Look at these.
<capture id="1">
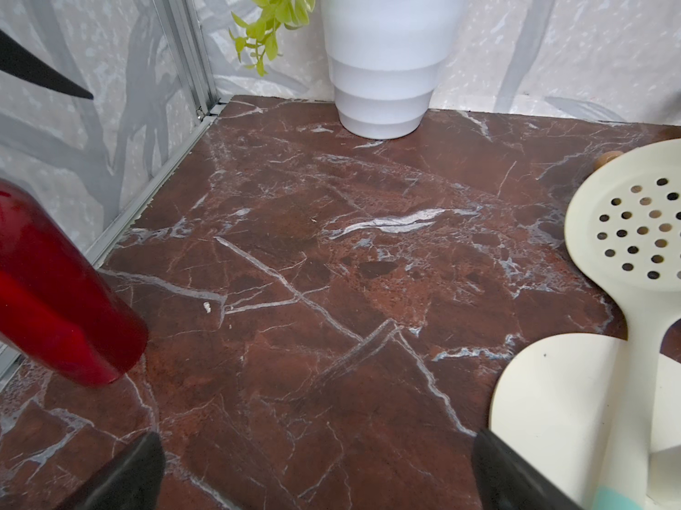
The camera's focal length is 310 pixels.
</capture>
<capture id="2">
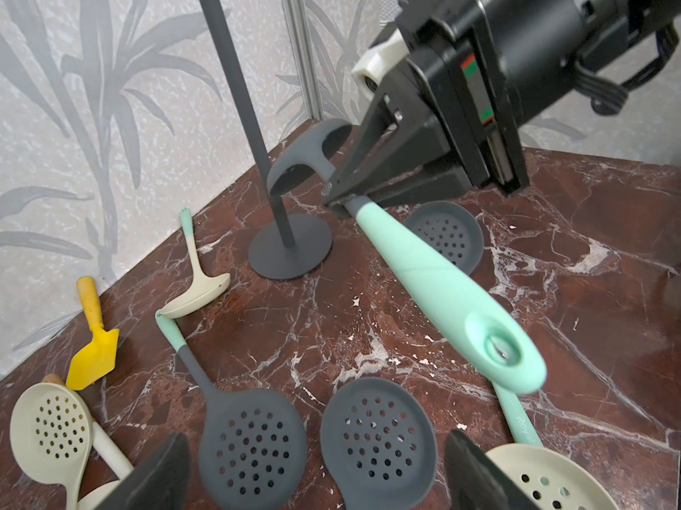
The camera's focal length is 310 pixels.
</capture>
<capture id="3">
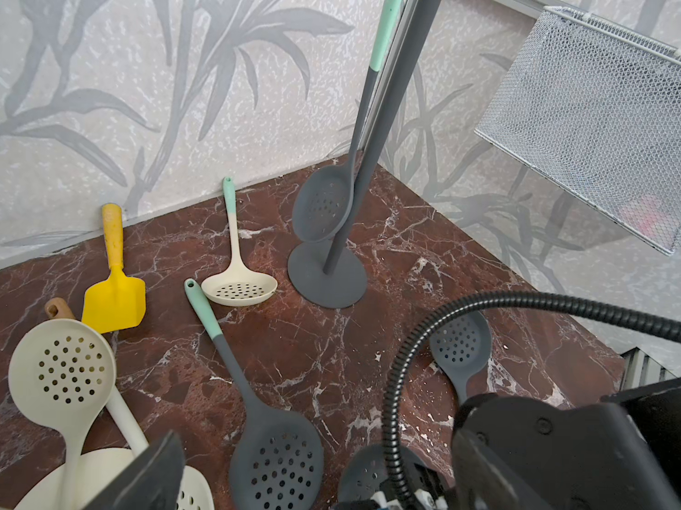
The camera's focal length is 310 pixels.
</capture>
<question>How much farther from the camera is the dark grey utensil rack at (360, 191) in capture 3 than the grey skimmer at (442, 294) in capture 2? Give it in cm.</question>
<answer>29</answer>
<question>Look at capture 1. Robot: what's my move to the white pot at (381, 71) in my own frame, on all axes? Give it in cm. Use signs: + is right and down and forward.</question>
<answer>[5, -11, 24]</answer>
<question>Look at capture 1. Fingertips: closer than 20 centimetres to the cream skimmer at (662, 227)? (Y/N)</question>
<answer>N</answer>
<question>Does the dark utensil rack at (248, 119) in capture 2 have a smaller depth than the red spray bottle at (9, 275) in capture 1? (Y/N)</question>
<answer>N</answer>
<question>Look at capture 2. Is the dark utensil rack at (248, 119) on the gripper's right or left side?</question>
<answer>left</answer>
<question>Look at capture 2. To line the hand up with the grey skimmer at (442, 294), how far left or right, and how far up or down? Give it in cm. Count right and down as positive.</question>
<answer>[4, -3]</answer>
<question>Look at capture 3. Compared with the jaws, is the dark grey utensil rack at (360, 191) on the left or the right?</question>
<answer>right</answer>
